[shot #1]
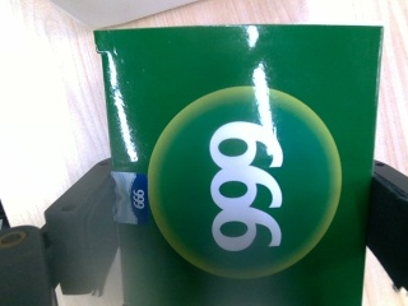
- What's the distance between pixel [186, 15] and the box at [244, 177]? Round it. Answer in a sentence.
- It's about 6 inches.
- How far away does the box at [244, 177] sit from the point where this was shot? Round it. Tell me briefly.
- Somewhere near 3 inches.
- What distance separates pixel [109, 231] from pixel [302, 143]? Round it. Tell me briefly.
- Looks like 2 inches.
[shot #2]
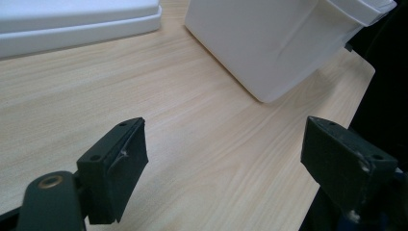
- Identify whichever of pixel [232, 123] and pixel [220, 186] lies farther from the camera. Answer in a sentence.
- Pixel [232, 123] is farther.
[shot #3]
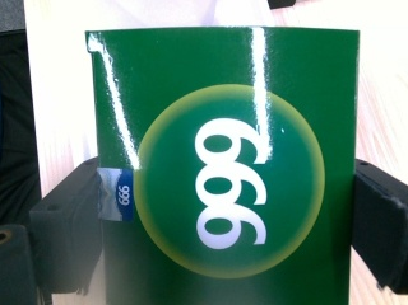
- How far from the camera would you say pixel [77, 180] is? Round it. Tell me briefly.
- Approximately 3 inches.
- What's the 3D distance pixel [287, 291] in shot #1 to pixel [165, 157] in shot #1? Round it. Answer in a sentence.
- I'd say 2 inches.
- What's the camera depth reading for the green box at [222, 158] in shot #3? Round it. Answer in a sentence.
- I'd estimate 3 inches.
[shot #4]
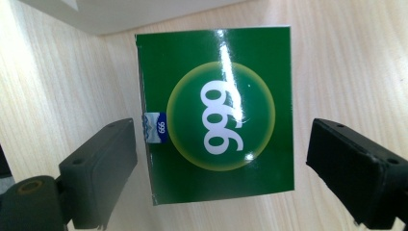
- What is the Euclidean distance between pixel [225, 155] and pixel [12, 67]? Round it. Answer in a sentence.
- That's roughly 7 inches.
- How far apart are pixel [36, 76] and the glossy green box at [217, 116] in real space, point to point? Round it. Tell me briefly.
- Around 6 inches.
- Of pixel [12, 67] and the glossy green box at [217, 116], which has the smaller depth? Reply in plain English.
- The glossy green box at [217, 116], by the look of it.
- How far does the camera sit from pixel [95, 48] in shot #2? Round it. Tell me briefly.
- 8 inches from the camera.
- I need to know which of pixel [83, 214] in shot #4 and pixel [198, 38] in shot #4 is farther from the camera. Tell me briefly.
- Pixel [198, 38] in shot #4, I'd say.
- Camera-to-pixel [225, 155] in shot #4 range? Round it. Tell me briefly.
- 4 inches.
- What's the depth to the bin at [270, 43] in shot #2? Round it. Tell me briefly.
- Estimated at 9 inches.
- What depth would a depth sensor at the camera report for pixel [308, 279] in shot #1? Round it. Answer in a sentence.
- It's 3 inches away.
